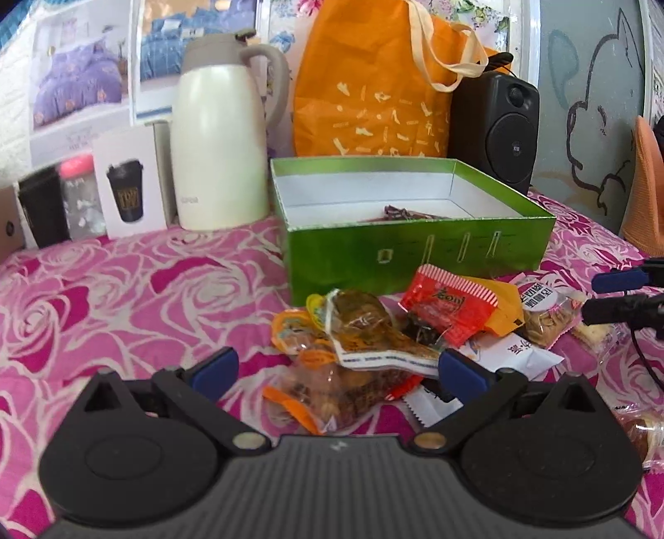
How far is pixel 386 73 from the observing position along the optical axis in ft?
1.19

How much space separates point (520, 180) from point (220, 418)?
512 millimetres

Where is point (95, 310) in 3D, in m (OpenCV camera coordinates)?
(-0.207, 0.029, 0.197)

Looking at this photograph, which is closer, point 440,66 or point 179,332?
point 179,332

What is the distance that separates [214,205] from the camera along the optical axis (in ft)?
1.09

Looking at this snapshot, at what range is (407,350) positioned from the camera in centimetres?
14.3

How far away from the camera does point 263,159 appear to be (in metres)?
0.35

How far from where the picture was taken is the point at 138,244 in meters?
0.30

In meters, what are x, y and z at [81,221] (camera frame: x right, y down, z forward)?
(-0.371, -0.078, 0.319)

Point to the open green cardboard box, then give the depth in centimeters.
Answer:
[415,253], 23.4 centimeters

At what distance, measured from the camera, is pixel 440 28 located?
0.35 m

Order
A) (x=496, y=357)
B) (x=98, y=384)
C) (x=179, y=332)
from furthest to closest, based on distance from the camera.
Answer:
(x=179, y=332)
(x=496, y=357)
(x=98, y=384)

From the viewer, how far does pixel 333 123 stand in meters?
0.37

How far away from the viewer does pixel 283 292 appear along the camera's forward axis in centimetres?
23.7

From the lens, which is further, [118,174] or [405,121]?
[405,121]

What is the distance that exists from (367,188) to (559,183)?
61.3cm

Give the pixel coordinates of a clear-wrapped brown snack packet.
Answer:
(365, 332)

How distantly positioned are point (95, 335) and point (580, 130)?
1.04 meters

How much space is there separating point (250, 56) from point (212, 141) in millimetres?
116
